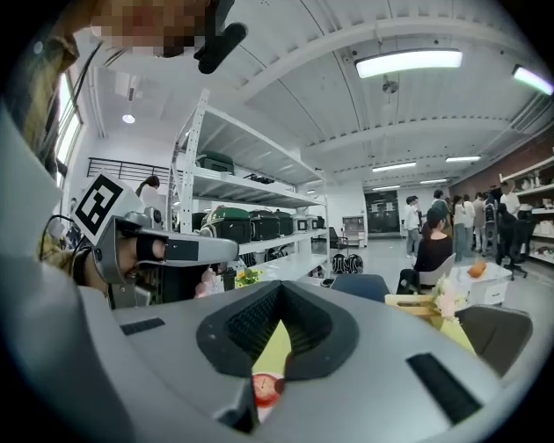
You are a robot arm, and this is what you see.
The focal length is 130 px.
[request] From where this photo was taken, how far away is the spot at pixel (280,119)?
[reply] 194.5 centimeters
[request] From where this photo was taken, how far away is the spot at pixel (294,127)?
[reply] 219.2 centimeters
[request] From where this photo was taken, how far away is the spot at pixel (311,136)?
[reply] 246.4 centimeters
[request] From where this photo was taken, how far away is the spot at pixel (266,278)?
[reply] 126.4 centimeters
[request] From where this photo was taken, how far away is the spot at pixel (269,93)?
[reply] 140.1 centimeters
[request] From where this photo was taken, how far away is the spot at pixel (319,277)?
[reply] 239.0 centimeters
